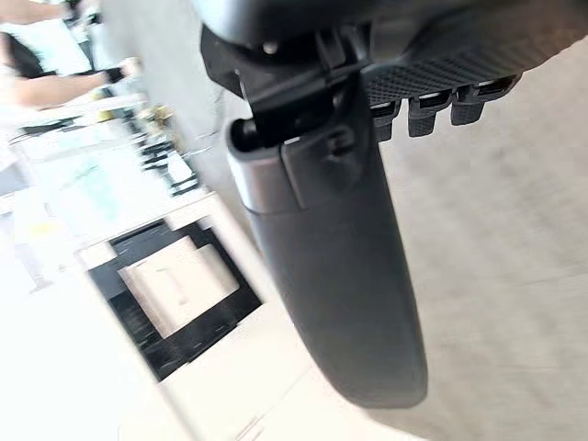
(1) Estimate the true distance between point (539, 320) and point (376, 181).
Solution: 32.4 in
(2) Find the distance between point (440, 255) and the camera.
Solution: 28.6 in
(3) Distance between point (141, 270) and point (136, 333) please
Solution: 11.5 in
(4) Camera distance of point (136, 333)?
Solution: 49.2 in
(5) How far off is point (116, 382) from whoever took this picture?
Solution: 44.9 in
